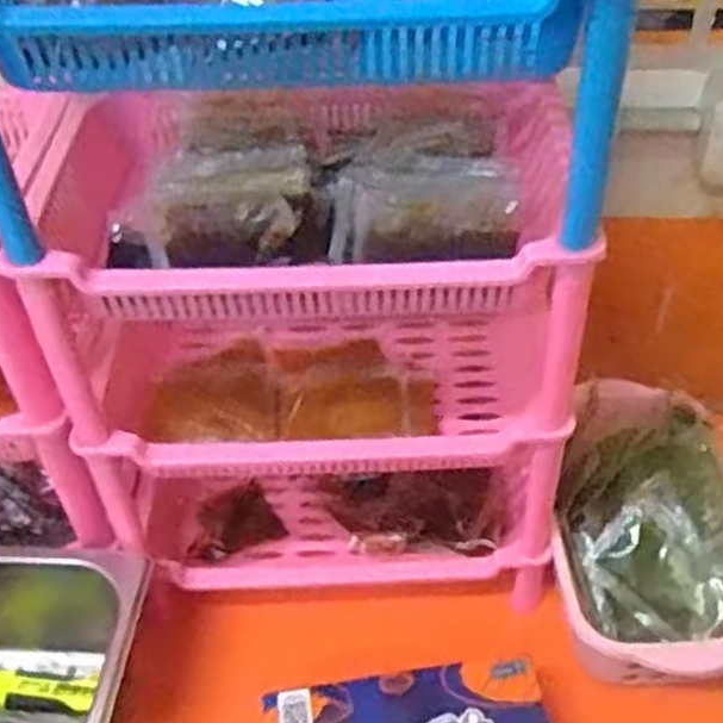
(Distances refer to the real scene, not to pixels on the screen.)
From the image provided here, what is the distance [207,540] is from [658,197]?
1.526 ft

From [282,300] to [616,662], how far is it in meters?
0.34

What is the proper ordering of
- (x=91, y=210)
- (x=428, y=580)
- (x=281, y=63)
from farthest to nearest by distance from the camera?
1. (x=428, y=580)
2. (x=91, y=210)
3. (x=281, y=63)

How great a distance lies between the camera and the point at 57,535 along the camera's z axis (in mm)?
682

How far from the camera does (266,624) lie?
664 millimetres

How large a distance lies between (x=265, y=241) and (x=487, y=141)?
0.17 metres

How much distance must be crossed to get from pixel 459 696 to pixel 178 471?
8.90 inches

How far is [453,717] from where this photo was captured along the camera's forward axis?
1.853 ft

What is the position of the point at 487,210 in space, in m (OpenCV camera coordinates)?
(0.064, -0.076, 0.457)

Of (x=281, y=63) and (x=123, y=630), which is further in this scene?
(x=123, y=630)

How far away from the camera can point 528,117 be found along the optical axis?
56.7cm

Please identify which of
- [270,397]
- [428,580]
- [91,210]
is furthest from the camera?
[428,580]

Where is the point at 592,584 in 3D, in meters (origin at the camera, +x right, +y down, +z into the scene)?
(0.160, 0.154, 0.626)

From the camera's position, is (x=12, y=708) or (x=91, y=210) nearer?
(x=91, y=210)

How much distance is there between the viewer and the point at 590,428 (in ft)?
2.21

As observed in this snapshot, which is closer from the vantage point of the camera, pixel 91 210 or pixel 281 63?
pixel 281 63

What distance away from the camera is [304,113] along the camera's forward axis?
1.833 ft

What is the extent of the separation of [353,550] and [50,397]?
0.882 ft

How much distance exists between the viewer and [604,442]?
2.189 feet

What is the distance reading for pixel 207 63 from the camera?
0.39 m

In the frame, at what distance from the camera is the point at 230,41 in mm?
379

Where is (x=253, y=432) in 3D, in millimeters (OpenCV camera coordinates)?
(-69, 46, 593)

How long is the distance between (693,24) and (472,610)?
0.46 m
